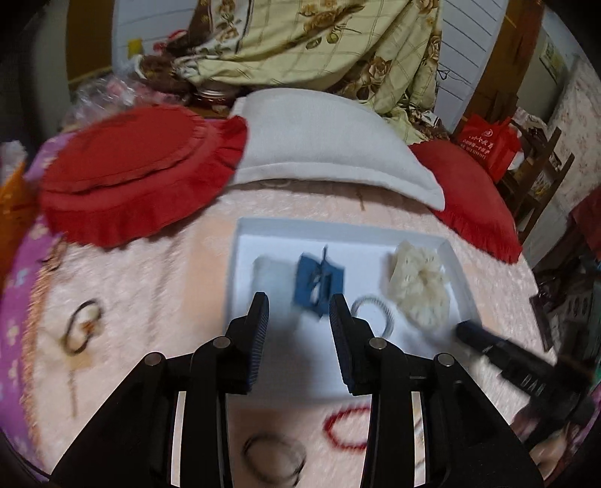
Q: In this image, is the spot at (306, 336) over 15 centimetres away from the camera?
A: yes
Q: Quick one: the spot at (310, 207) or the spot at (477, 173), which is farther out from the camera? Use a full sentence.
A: In terms of distance to the camera, between the spot at (477, 173) and the spot at (310, 207) the larger belongs to the spot at (477, 173).
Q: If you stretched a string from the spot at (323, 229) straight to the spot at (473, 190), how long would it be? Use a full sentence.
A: The direct distance between the spot at (323, 229) and the spot at (473, 190) works out to 40 centimetres.
